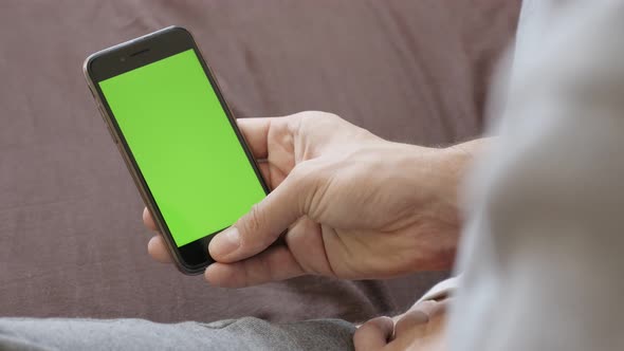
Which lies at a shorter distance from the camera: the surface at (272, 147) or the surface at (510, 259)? The surface at (510, 259)
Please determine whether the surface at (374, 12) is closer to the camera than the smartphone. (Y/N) N
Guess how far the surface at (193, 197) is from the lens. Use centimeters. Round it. 66 cm
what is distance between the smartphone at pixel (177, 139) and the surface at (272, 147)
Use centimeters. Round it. 6 cm
